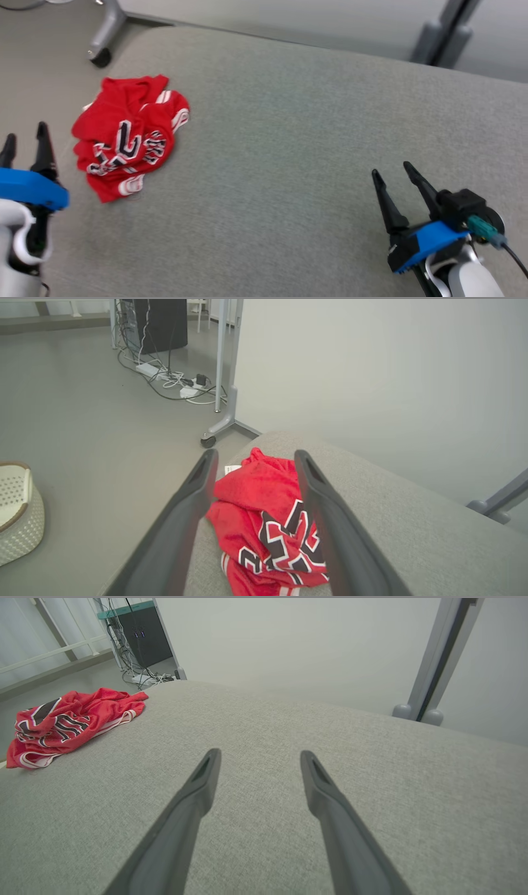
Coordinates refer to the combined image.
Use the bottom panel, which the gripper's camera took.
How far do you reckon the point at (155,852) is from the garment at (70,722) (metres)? around 0.363 m
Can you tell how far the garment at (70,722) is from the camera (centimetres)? around 29.8 cm
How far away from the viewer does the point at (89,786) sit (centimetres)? around 24.1 cm
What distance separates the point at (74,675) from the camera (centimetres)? around 233.7 cm
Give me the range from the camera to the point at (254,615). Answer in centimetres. around 61.7 cm
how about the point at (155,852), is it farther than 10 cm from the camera no
